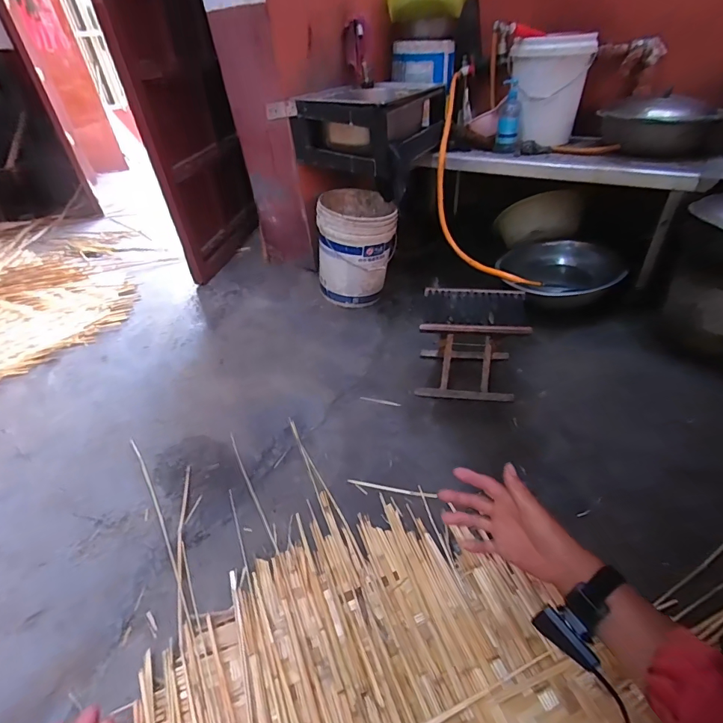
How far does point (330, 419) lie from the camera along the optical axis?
54.91 inches

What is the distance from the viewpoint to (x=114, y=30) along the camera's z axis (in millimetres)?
1425

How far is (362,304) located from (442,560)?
117.8 cm

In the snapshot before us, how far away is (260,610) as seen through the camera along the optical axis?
0.886 meters

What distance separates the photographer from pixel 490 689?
2.411 ft

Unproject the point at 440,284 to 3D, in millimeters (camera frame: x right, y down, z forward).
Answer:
(445, -428, 2399)

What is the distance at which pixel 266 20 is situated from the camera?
1515mm

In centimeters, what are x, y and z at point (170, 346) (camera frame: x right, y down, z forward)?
(-70.0, -5.2, 158.6)

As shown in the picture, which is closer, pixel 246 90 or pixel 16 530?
pixel 16 530

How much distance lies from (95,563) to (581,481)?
1.198 metres

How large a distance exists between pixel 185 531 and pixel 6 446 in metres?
0.652

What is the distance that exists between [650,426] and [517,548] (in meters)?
0.939

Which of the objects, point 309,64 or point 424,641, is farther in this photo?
point 309,64

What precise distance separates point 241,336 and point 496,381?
987mm

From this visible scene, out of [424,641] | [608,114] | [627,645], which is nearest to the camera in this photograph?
[627,645]

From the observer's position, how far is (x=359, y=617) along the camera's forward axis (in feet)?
2.831

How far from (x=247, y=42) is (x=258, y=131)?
298mm

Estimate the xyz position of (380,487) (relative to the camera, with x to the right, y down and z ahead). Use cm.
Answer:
(5.3, 33.9, 113.5)

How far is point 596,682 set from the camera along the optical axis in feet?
2.329

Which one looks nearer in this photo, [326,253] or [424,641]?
[424,641]

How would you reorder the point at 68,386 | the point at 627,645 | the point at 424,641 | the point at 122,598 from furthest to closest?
the point at 68,386, the point at 122,598, the point at 424,641, the point at 627,645

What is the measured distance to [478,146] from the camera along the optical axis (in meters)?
2.196

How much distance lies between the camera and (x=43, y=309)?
6.329ft
